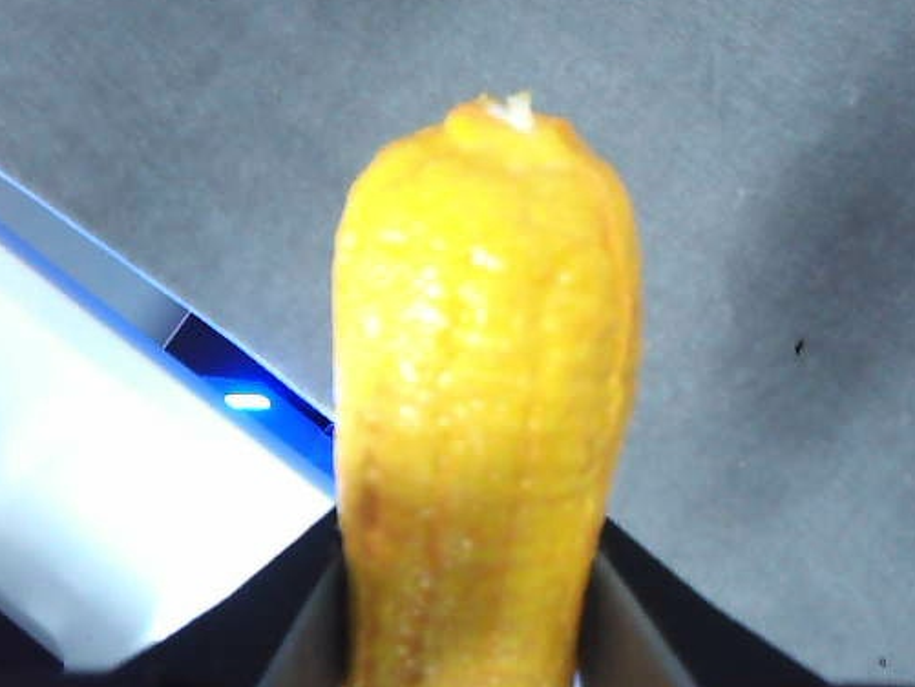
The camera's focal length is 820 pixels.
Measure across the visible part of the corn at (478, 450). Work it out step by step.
Actual span ≈ 3.6 cm
Endpoints: (336, 449), (618, 452)
Apparent span = sqrt((618 - 336)^2 + (452 - 449)^2) = 282 px
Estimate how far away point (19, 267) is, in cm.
35.6
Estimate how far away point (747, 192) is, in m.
0.318
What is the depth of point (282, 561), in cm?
10.5
